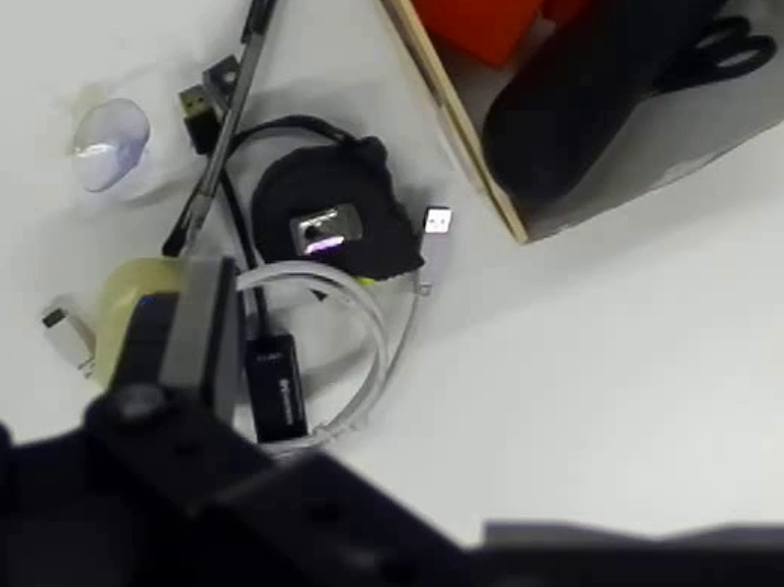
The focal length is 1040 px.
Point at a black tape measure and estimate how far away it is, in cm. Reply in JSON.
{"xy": [288, 195], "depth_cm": 47.9}
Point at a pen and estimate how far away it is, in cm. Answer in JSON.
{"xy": [250, 58], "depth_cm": 48.0}
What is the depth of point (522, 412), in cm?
56.3
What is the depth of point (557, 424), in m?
0.567
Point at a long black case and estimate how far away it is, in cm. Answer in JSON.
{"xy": [627, 44], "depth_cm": 42.7}
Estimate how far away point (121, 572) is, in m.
0.113
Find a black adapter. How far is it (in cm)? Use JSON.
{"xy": [276, 391], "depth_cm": 52.2}
